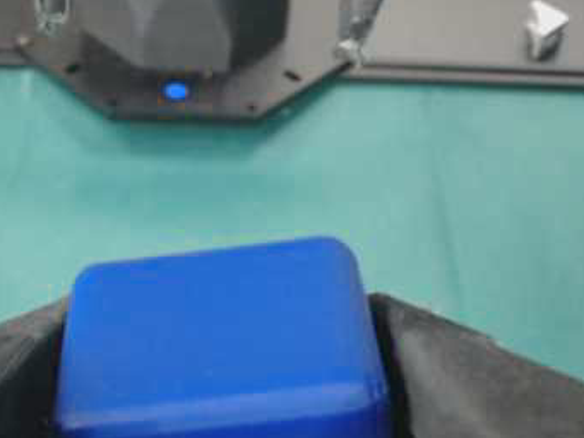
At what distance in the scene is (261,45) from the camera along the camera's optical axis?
2.050ft

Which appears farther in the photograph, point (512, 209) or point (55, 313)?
point (512, 209)

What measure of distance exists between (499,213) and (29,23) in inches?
11.27

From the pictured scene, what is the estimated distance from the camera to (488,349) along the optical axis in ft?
0.39

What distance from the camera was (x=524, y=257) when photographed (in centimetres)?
58.5

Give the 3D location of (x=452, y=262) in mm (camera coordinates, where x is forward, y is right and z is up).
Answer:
(578, 83, -23)

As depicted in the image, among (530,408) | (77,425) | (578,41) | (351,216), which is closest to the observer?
(530,408)

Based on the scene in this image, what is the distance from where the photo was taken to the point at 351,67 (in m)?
0.65

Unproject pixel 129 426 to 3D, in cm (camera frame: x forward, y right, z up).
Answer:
(12.4, -1.8, -2.4)

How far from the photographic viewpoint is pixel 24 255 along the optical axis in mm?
550

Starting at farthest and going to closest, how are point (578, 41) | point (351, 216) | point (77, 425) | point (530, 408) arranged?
point (578, 41) > point (351, 216) > point (77, 425) > point (530, 408)

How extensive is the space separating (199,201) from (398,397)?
1.523ft

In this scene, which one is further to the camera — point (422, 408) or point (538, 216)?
point (538, 216)

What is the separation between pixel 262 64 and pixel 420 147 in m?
0.10

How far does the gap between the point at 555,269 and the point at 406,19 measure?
0.19 m

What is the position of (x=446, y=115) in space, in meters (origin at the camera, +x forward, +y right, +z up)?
(0.645, 0.088, 0.059)

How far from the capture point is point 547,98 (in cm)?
66.3

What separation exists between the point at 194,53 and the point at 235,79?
1.05 inches

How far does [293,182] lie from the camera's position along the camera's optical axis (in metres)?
0.60

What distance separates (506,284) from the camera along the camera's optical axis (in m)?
0.57

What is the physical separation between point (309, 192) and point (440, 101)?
0.353 ft

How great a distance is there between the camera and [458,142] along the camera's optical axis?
63.2cm
